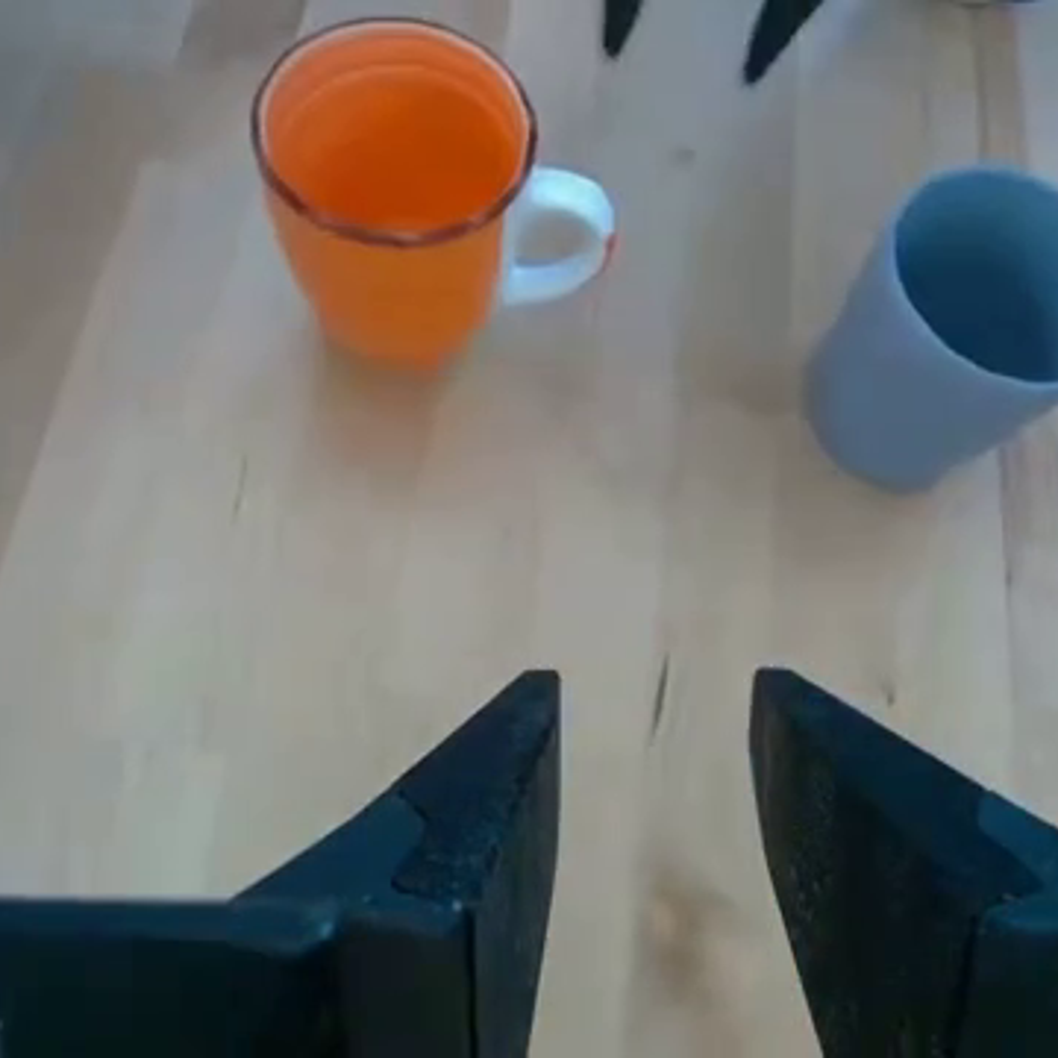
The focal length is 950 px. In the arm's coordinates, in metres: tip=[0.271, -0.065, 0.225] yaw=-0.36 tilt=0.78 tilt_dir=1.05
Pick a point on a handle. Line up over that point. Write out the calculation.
Handle: at (559, 192)
Going straight down, the gripper lands at: (489, 876)
Offset right in the image ≈ 0.020 m
Offset up in the image ≈ 0.283 m
Image right, in the arm's axes = (cos(yaw), sin(yaw)) = (cos(-0.36), sin(-0.36)) = (0.936, -0.352)
Image up, in the arm's axes = (-sin(yaw), cos(yaw)) = (0.352, 0.936)
Move = offset right × image right + offset up × image up = 0.020 × (0.936, -0.352) + 0.283 × (0.352, 0.936) = (0.118, 0.258) m
Goal = tip + move = (0.271, -0.065) + (0.118, 0.258) = (0.389, 0.193) m
Distance to move = √(0.118² + 0.258²) = 0.284 m
Lined up before moving (within 0.02 m)? 0.284 ≥ 0.02, so no
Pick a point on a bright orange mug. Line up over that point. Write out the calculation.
Bright orange mug: at (409, 180)
Going straight down, the gripper lands at: (489, 876)
Offset right in the image ≈ -0.043 m
Offset up in the image ≈ 0.235 m
Image right, in the arm's axes = (cos(yaw), sin(yaw)) = (cos(-0.36), sin(-0.36)) = (0.936, -0.352)
Image up, in the arm's axes = (-sin(yaw), cos(yaw)) = (0.352, 0.936)
Move = offset right × image right + offset up × image up = -0.043 × (0.936, -0.352) + 0.235 × (0.352, 0.936) = (0.042, 0.235) m
Goal = tip + move = (0.271, -0.065) + (0.042, 0.235) = (0.313, 0.170) m
Distance to move = √(0.042² + 0.235²) = 0.239 m
Lined up before moving (within 0.02 m)? 0.239 ≥ 0.02, so no
